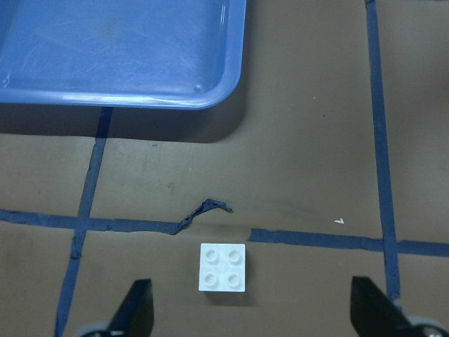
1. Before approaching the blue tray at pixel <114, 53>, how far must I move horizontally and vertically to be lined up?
left: 11.9 cm / up: 15.0 cm
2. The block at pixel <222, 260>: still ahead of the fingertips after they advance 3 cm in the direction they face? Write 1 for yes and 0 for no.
1
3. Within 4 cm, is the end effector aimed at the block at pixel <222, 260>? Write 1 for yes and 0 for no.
1
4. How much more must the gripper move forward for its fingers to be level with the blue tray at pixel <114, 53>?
16.9 cm
